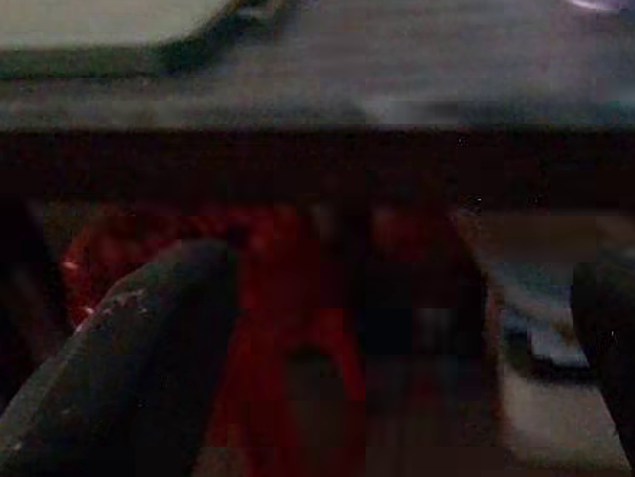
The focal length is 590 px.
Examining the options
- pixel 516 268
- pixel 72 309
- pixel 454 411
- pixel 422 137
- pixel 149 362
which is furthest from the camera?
pixel 454 411

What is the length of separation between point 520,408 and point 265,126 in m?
0.596

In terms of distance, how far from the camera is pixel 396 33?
415mm

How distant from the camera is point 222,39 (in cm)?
40.8

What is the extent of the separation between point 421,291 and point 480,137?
651 millimetres

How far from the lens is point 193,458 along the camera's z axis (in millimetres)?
84

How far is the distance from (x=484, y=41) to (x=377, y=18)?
10.3 cm

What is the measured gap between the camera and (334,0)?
1.684ft

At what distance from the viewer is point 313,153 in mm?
319

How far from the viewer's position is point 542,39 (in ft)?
1.241

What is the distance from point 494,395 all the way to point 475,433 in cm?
7.6

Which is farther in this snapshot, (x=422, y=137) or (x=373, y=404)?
(x=373, y=404)

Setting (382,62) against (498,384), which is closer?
(382,62)

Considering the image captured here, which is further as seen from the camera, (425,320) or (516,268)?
(425,320)

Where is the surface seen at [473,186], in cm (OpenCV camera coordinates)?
(8.6, -2.9, 31.6)

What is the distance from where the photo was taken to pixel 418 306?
37.12 inches

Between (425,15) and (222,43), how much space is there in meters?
0.161

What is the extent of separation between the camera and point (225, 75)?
1.201 feet

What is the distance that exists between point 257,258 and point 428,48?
314 mm

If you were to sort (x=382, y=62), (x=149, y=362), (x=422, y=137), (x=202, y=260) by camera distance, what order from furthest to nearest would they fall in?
(x=382, y=62) > (x=422, y=137) > (x=202, y=260) > (x=149, y=362)

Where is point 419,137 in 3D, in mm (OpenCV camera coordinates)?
(54, -53, 300)

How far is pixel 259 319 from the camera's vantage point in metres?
0.582

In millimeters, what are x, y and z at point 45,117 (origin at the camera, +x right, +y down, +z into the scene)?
(-156, -70, 349)
